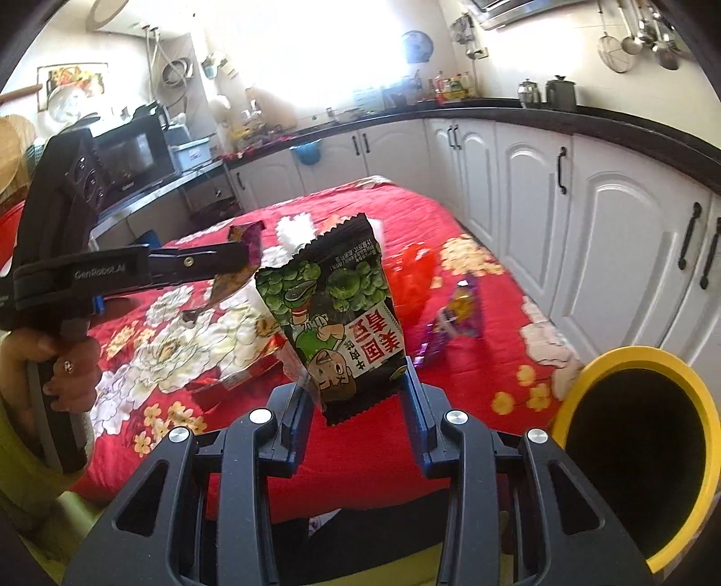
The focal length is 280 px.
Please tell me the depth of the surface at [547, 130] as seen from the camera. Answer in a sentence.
It's 50.3cm away.
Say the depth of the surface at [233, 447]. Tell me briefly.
6.3cm.
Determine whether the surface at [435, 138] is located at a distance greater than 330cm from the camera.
no
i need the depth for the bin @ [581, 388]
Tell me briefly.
20.0cm or so.
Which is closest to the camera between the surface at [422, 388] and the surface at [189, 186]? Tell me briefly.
The surface at [422, 388].
